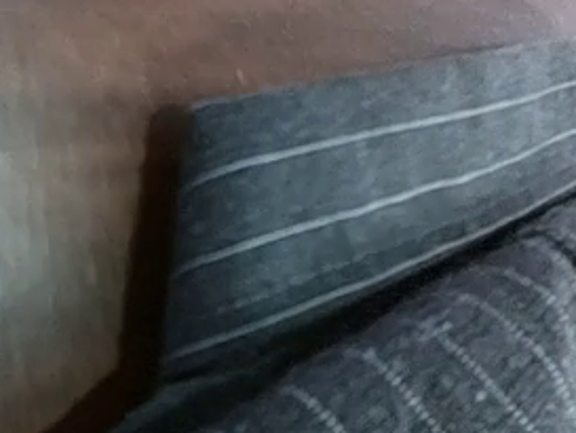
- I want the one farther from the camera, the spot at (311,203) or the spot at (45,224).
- the spot at (311,203)
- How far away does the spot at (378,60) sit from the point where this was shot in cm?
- 14.6 centimetres
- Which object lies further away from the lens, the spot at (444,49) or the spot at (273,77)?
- the spot at (444,49)
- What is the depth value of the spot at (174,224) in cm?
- 11.1 centimetres
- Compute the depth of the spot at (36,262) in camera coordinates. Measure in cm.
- 9.5 centimetres
